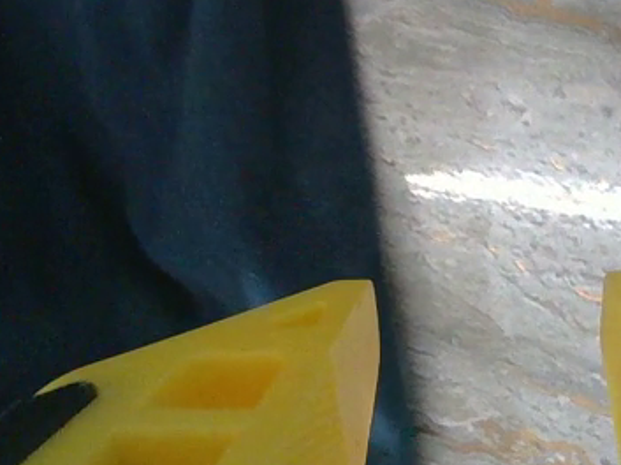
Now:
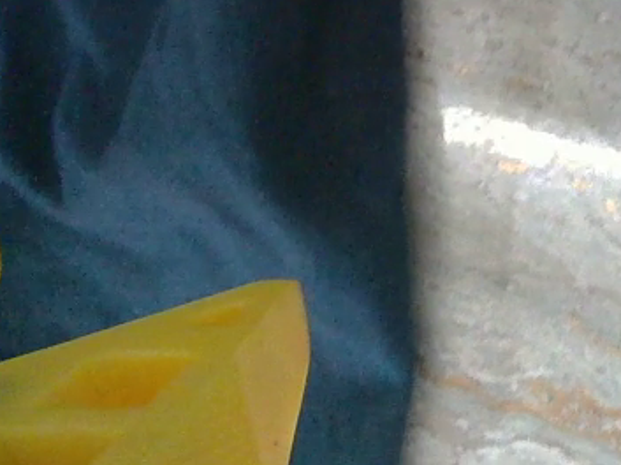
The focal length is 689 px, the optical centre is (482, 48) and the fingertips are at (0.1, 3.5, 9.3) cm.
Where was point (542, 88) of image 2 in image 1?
[454, 173]
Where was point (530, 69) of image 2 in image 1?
[442, 158]
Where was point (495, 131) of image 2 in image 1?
[424, 209]
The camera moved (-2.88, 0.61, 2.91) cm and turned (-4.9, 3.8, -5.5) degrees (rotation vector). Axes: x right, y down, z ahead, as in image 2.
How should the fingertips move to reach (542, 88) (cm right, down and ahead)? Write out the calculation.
Match in image 1: (454, 173)
Lens distortion: small
Corrected for the turn = (454, 173) rotated by (4.9, -3.8, 5.5) degrees = (400, 108)
Disparity in x = 400 - 542 = -142 px
Pixels from centre = 400 - 482 = -82 px
Depth = (focal length * move right - pixels from centre * move ahead) / disparity = (689 * (-2.88) - (-82) * 2.91) / (-142) = (-1984.32 - (-238.62)) / (-142) = -1745.7 / (-142) = 12.3 cm
Right of the camera = (x - centre x) * depth / focal length = (542 - 482) * 12.3 / 689 = 1.1 cm
Down from the camera = (y - centre y) * depth / focal length = (88 - 48) * 12.3 / 689 = 0.7 cm
Offset = (right, down, depth) - fingertips = (1.1, 0.7, 12.3) - (0.1, 3.5, 9.3) = (1.0, -2.8, 3.0) cm
Between the fingers? no
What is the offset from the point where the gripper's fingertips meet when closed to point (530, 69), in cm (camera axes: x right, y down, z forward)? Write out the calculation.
Match in image 1: (442, 158)
Lens distortion: small
Corrected for the turn = (442, 158) rotated by (4.9, -3.8, 5.5) degrees = (389, 92)
Disparity in x = 389 - 530 = -141 px
Pixels from centre = 389 - 482 = -93 px
Depth = (focal length * move right - pixels from centre * move ahead) / disparity = (689 * (-2.88) - (-93) * 2.91) / (-141) = (-1984.32 - (-270.63)) / (-141) = -1713.69 / (-141) = 12.2 cm
Right of the camera = (x - centre x) * depth / focal length = (530 - 482) * 12.2 / 689 = 0.8 cm
Down from the camera = (y - centre y) * depth / focal length = (69 - 48) * 12.2 / 689 = 0.4 cm
Offset = (right, down, depth) - fingertips = (0.8, 0.4, 12.2) - (0.1, 3.5, 9.3) = (0.7, -3.1, 2.9) cm
Between the fingers? no
